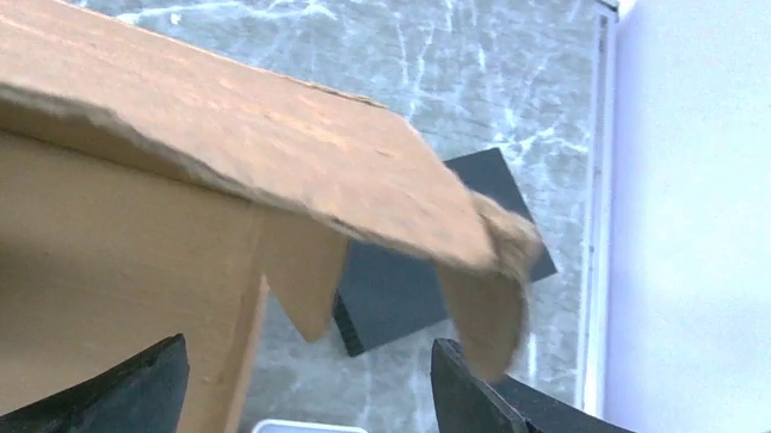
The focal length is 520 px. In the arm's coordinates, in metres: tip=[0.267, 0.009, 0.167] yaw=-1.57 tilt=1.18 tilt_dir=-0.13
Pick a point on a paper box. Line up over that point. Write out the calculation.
Paper box: pixel (82, 178)
Going straight down, the gripper lands at: (240, 393)
Offset right in the image ≈ -0.097 m
Offset up in the image ≈ 0.121 m
Image right, in the arm's axes = (cos(yaw), sin(yaw)) = (cos(-1.57), sin(-1.57)) = (0.001, -1.000)
Image up, in the arm's axes = (-sin(yaw), cos(yaw)) = (1.000, 0.001)
Move = offset right × image right + offset up × image up = -0.097 × (0.001, -1.000) + 0.121 × (1.000, 0.001) = (0.121, 0.097) m
New position = tip + move = (0.267, 0.009) + (0.121, 0.097) = (0.388, 0.106) m
Length of the move = √(0.121² + 0.097²) = 0.155 m
Lined up before the move (within 0.02 m)? 0.155 ≥ 0.02, so no
